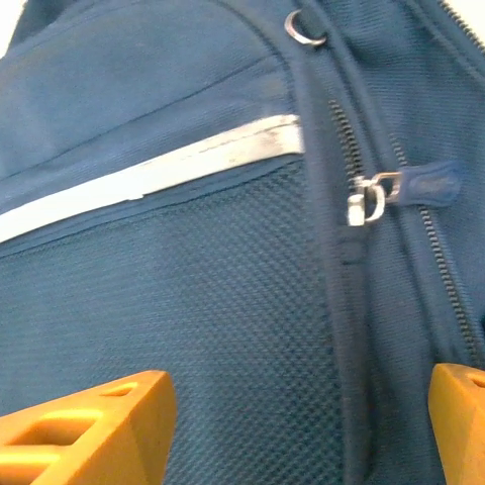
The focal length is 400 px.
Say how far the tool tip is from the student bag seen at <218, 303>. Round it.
approximately 3 cm

